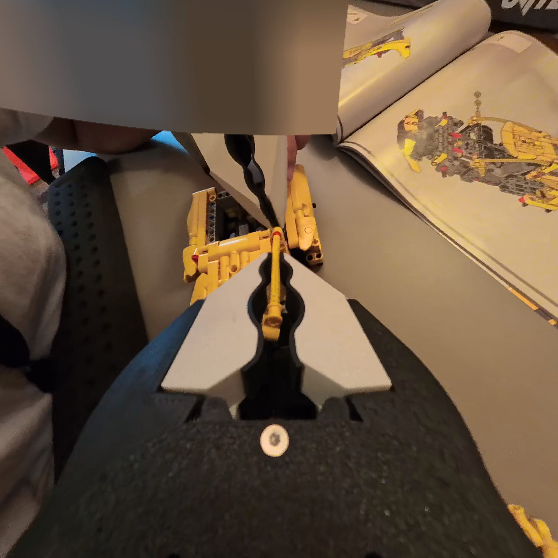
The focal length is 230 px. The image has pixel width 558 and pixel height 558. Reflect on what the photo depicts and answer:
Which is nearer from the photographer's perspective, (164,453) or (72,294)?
(164,453)

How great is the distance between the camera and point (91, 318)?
240 mm

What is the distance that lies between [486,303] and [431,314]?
0.038 m

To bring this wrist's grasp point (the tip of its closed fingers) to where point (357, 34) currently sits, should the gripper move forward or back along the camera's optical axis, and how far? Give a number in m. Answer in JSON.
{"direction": "forward", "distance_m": 0.173}

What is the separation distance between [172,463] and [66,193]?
1.432ft

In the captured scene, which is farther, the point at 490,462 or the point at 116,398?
the point at 490,462

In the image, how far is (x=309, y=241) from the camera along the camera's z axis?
0.178 m

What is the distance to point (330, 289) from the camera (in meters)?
0.101

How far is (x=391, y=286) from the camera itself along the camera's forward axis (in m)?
0.195

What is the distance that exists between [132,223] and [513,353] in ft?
1.323

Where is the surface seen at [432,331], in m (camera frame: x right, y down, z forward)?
(0.115, 0.039, 0.176)

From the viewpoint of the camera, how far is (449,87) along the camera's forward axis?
23.0 centimetres

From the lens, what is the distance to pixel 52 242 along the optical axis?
25.2 cm

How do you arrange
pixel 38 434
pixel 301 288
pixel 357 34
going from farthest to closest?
pixel 357 34
pixel 38 434
pixel 301 288

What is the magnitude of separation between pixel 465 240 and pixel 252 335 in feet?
0.671

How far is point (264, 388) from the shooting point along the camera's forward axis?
0.190 m

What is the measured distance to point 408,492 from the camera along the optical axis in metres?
0.043

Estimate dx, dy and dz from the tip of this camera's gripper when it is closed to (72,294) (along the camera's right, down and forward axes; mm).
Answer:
(-228, 33, 108)

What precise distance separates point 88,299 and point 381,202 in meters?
0.320

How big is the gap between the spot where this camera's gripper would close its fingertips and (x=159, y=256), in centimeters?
18.8

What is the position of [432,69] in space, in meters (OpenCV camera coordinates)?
(0.161, -0.220, 0.246)

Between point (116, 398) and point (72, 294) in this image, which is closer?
point (116, 398)

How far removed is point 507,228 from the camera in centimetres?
18.7

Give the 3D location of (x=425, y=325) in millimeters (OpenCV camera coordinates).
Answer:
(111, 36, 178)

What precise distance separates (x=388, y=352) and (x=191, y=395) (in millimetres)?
59

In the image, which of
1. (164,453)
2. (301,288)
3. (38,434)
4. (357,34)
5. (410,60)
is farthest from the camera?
(357,34)

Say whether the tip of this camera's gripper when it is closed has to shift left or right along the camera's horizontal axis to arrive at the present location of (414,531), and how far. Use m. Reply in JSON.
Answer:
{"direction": "right", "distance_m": 0.023}
